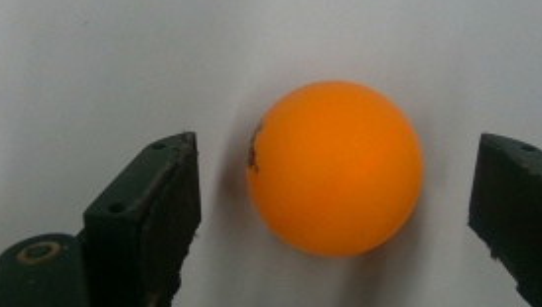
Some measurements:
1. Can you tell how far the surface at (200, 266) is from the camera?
122 millimeters
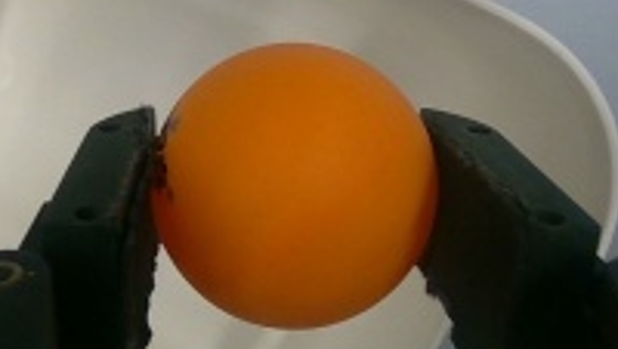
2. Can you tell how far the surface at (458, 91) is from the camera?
279 millimeters
